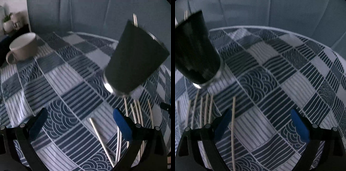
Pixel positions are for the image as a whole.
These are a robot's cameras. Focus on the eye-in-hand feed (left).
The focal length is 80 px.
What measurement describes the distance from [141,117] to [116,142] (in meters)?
0.107

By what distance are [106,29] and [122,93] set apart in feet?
1.035

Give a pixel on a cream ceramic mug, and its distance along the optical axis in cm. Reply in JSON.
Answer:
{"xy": [23, 47], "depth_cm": 17.2}

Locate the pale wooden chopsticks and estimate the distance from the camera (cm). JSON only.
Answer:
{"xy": [133, 112], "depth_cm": 18.7}

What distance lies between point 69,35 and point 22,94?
0.319 m

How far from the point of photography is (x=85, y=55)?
265mm

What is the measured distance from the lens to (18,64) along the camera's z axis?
20.4 cm

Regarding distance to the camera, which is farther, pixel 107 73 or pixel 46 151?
pixel 107 73

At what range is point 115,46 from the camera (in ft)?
1.103

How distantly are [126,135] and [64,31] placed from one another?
1.467ft

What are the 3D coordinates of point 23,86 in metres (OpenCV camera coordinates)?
(-0.168, 0.002, 0.174)

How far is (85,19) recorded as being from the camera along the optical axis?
28.2 centimetres

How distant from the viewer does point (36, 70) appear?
205mm

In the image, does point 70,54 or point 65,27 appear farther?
point 65,27

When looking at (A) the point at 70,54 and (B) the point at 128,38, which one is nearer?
(B) the point at 128,38

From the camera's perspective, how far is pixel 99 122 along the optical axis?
0.537ft

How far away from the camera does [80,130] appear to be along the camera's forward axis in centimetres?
15.0

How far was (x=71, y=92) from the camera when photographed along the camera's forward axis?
190 millimetres

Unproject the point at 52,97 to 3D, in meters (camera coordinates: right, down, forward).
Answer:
(-0.077, 0.029, 0.175)
